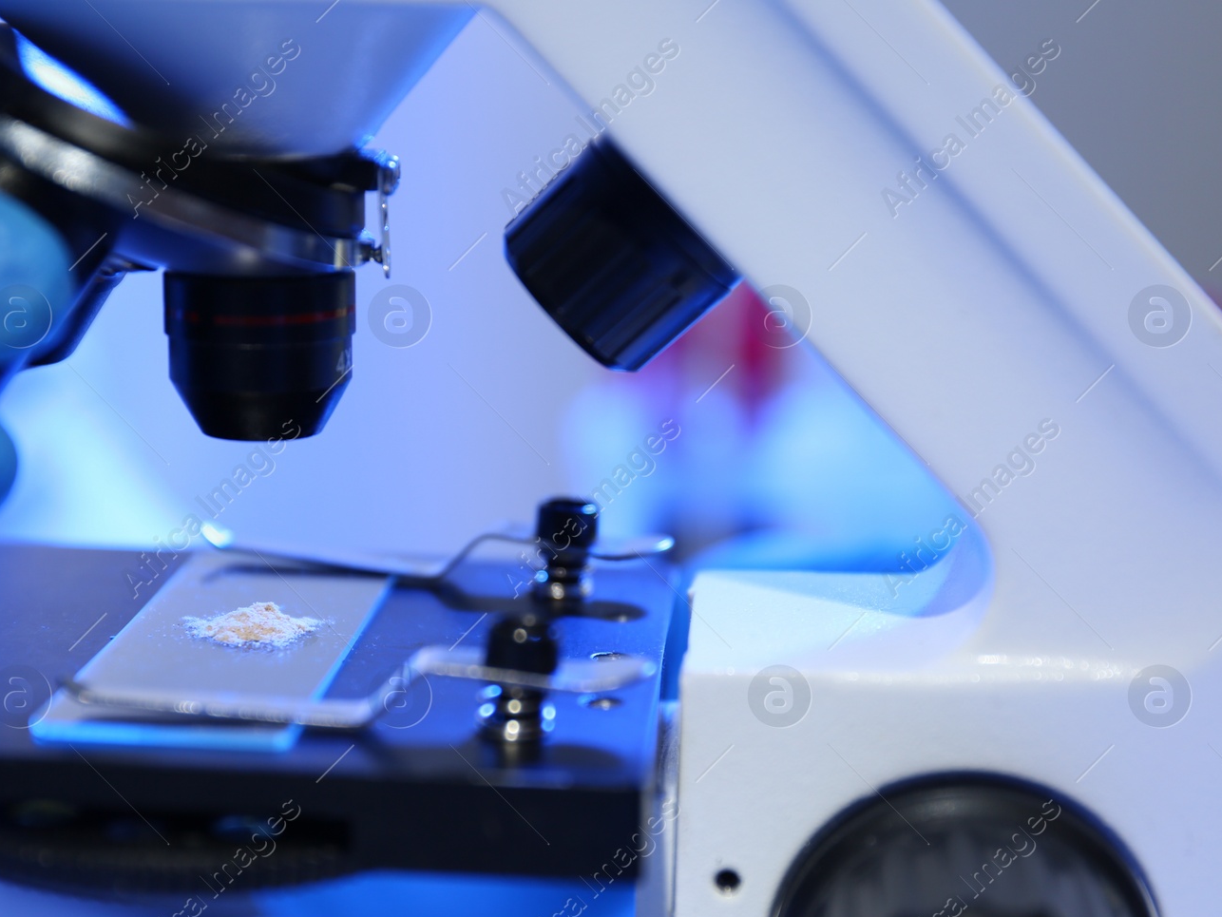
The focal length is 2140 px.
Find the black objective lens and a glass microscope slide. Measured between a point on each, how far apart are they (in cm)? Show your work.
Black objective lens: pixel (259, 350), depth ≈ 22.7 cm
Glass microscope slide: pixel (217, 661), depth ≈ 23.4 cm
Gap in the image plane ≈ 3.4 cm
Depth gap = 23.4 − 22.7 = 0.7 cm
Total distance = √(gap in the image plane² + depth gap²) = √(3.4² + 0.7²) = 3.5 cm
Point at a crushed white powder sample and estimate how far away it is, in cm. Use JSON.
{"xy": [253, 626], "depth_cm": 24.6}
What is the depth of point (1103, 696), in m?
0.214
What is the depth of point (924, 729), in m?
0.215
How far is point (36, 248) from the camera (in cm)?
20.9
